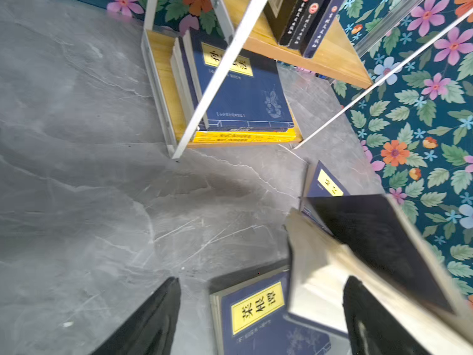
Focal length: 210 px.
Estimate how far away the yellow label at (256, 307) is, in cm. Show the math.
True size ≈ 3.3 cm
Endpoints: (250, 297), (262, 317)
Size in pixels = √((262 - 250)² + (317 - 297)²) = 23 px
Depth = focal length × true size / size in pixels = 210 × 3.3 / 23 = 30.1 cm
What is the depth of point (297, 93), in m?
0.639
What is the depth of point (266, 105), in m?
0.361
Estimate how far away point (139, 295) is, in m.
0.232
